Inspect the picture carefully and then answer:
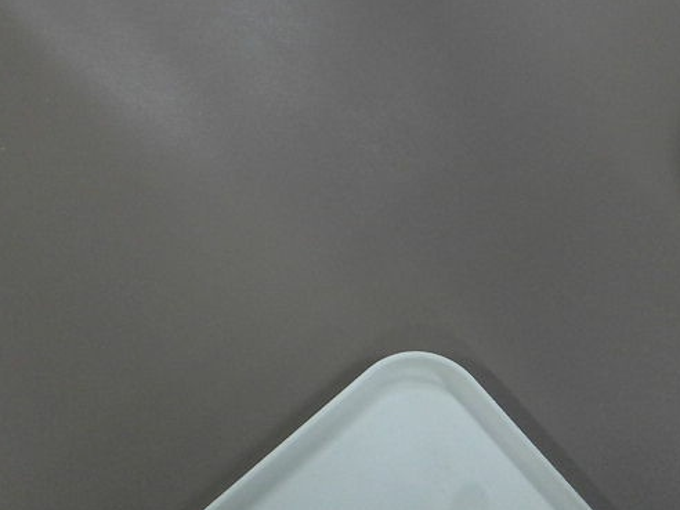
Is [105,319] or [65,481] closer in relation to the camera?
[65,481]

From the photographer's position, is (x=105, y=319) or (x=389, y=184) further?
(x=389, y=184)

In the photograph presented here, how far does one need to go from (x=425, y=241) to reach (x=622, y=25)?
196 millimetres

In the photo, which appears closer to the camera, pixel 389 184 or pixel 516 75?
pixel 389 184

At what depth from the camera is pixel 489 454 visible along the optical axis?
29.2 cm

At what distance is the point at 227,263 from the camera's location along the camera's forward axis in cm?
31.8

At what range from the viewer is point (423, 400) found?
29.8cm

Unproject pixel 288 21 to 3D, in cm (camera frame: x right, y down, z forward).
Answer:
(-3.0, -13.5, 37.1)

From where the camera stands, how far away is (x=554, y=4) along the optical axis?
38.9 cm

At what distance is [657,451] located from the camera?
0.298 m

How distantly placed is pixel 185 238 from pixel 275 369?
0.261 feet

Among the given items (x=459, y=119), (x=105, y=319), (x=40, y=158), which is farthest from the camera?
(x=459, y=119)

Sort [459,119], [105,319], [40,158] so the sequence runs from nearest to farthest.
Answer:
[105,319] → [40,158] → [459,119]

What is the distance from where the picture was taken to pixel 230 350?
0.304 m

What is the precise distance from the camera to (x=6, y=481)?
279 mm

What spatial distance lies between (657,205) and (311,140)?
192mm

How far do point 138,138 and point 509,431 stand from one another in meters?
0.235

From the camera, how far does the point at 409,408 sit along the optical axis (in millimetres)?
297

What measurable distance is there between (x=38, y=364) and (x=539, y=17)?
1.098 ft

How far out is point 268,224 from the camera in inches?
12.86

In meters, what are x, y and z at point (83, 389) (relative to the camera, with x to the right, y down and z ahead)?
(-0.115, 0.060, 0.294)

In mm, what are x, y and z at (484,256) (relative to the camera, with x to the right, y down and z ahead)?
(74, 1, 328)

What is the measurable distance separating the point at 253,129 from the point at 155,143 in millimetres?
51
